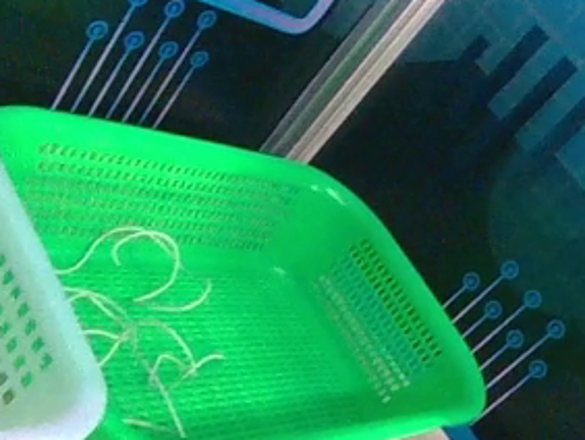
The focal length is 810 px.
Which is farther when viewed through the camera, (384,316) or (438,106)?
(438,106)

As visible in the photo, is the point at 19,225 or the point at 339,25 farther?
the point at 339,25

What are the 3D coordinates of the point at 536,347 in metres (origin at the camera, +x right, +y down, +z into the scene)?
(0.233, 0.121, 0.746)

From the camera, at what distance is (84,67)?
2.327ft

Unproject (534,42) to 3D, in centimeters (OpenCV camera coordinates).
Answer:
(22.8, -16.6, 76.2)

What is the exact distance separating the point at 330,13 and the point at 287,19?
50 mm

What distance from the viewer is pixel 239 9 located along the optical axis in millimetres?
751

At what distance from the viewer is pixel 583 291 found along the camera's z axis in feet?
2.363

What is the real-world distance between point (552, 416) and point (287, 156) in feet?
1.305

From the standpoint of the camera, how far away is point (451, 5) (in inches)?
32.28

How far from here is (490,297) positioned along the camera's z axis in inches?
30.67

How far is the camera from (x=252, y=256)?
0.722 metres

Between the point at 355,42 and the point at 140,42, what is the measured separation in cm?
23.5

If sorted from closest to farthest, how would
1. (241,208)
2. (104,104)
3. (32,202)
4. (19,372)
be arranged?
(19,372) < (32,202) < (241,208) < (104,104)

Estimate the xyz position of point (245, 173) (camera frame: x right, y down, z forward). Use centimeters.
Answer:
(-3.5, -3.6, 66.0)

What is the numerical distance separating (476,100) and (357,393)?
0.316 m

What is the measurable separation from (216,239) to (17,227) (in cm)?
27.2

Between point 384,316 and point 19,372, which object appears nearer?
point 19,372

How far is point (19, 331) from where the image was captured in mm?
407

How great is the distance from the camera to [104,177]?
1.902 ft

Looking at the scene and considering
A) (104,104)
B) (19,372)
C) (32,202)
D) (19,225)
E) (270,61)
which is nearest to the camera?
(19,372)

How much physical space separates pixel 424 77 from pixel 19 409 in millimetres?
568

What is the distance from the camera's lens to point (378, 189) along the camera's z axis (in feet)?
2.845
